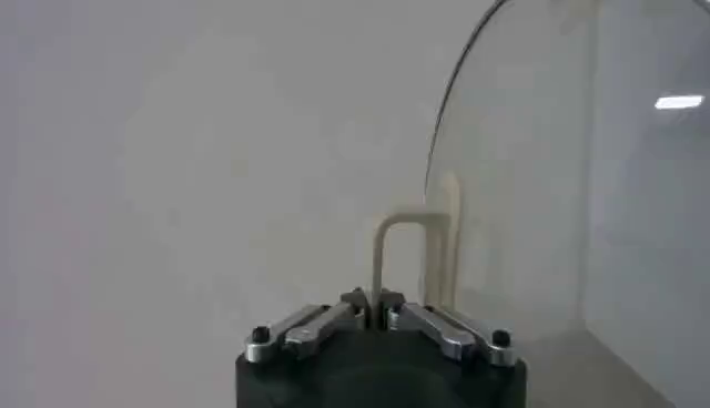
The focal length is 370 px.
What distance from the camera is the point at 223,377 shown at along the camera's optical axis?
2.051ft

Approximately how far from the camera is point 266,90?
1.769ft

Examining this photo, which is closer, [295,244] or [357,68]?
[357,68]

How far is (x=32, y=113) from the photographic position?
1.908 feet

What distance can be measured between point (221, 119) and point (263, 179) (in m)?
0.110

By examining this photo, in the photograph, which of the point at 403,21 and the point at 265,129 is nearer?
the point at 403,21

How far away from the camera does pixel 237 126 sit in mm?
553

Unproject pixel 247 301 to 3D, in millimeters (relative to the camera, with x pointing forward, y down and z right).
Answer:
(599, 158, -171)

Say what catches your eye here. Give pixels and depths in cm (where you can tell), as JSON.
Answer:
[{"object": "thin beige handle", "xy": [412, 261], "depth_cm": 56.2}, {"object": "cover", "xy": [554, 177]}]

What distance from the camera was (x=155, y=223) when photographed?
0.592m

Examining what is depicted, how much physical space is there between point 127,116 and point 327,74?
32.4cm

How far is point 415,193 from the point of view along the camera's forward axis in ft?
1.800

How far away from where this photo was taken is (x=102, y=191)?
1.951ft

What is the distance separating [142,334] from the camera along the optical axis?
62.5 cm

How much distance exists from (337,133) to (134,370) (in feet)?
1.790

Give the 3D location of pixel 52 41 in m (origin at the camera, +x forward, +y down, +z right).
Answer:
(0.555, -0.248, -0.457)

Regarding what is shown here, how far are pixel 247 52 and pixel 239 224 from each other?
0.849 feet

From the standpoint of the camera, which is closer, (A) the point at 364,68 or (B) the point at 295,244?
(A) the point at 364,68
